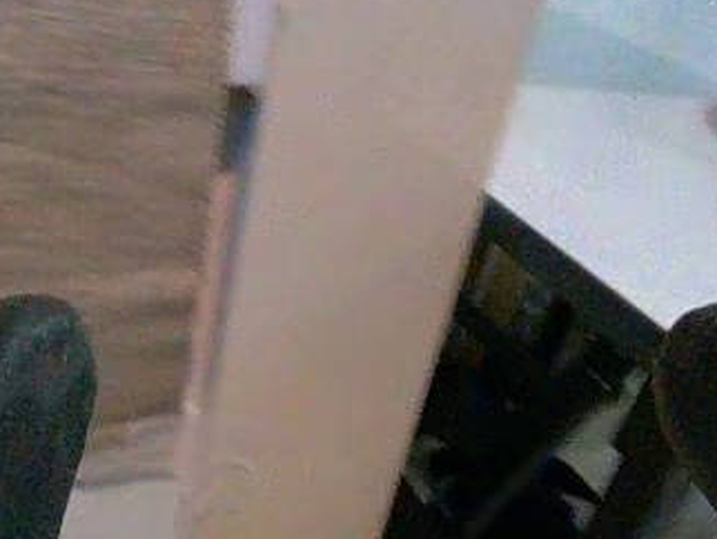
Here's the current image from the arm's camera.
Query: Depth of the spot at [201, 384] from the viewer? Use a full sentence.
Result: Seen from the camera, the spot at [201, 384] lies at a depth of 31.8 centimetres.
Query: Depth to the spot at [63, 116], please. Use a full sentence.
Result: From where the picture was taken, the spot at [63, 116] is about 23.3 centimetres away.
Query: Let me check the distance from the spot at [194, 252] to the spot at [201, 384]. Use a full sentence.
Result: The direct distance between the spot at [194, 252] and the spot at [201, 384] works out to 6.0 centimetres.
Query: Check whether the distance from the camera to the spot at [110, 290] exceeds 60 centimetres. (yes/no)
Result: no
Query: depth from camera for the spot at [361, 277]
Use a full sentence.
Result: Relative to the camera, the spot at [361, 277] sits at a depth of 32.1 centimetres.
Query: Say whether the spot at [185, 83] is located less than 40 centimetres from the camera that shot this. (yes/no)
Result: yes
